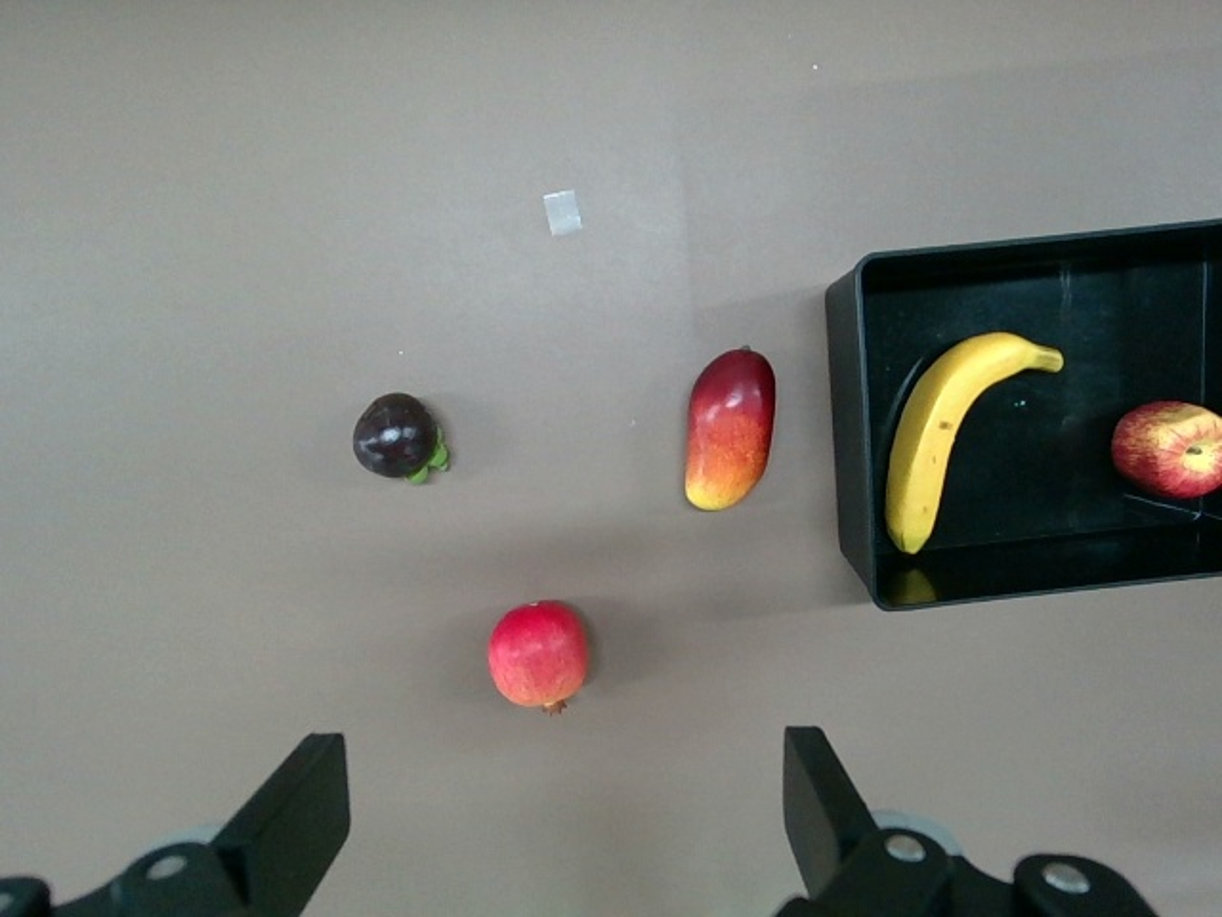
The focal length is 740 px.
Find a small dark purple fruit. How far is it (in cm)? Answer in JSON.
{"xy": [396, 438], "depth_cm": 52.2}
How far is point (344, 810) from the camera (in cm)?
15.0
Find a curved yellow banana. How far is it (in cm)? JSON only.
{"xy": [990, 358], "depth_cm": 54.5}
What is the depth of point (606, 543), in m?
0.595
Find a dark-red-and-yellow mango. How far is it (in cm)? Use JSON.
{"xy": [732, 409], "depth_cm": 52.8}
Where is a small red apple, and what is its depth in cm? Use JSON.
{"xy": [1169, 440], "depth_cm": 53.2}
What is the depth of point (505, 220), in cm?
55.6
